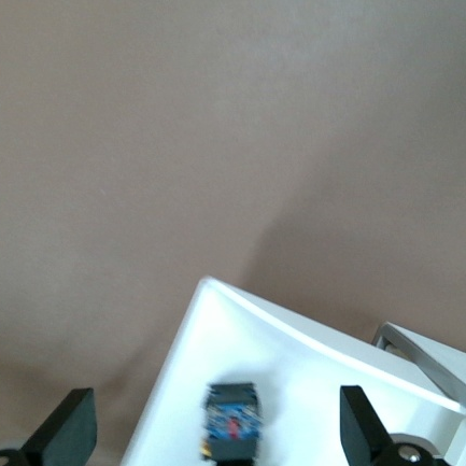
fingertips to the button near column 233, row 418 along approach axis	0.111 meters.
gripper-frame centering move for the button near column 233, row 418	0.004 meters right, 0.073 meters down.
